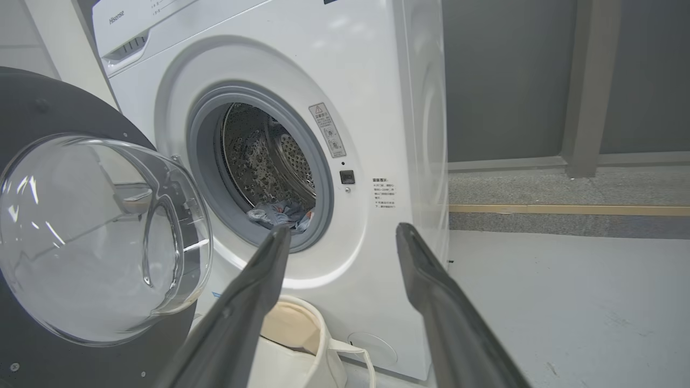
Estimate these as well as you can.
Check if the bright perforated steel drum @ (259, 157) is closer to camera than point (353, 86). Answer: No
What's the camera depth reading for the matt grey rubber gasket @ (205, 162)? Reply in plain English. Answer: It's about 56 cm away.
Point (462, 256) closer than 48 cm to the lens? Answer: No
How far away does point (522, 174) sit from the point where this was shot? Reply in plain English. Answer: Roughly 108 cm.
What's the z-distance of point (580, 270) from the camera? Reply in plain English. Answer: 74 cm, roughly.
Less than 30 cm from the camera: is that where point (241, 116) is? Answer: No
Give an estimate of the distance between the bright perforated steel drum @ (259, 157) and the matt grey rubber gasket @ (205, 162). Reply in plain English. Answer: About 12 cm apart.
